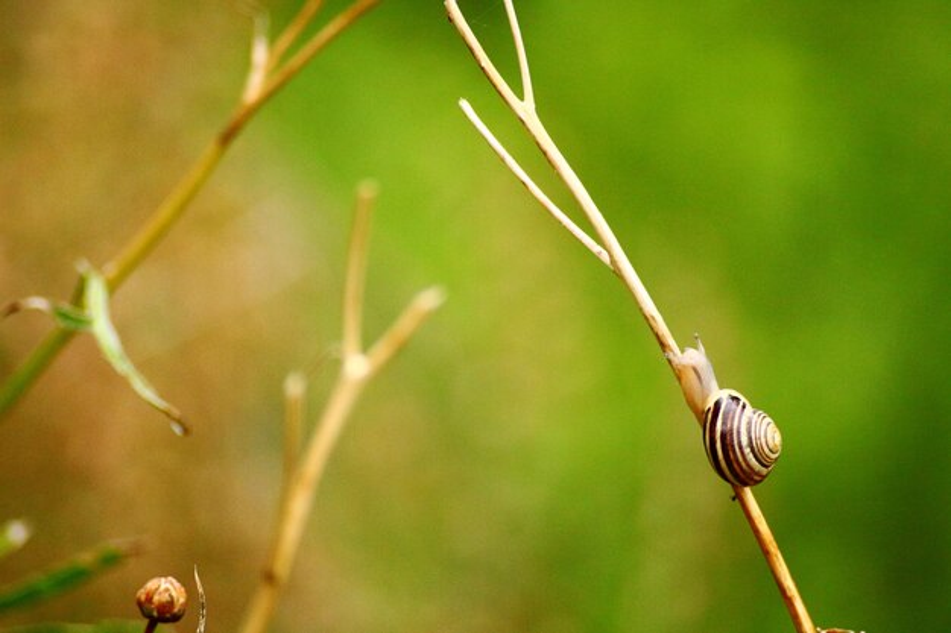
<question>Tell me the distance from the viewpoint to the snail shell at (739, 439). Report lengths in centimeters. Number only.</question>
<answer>26.5</answer>
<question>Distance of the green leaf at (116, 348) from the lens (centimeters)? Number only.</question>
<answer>29.2</answer>
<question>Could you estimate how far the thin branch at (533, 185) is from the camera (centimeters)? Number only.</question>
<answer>23.4</answer>
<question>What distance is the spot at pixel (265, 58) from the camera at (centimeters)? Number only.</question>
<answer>35.2</answer>
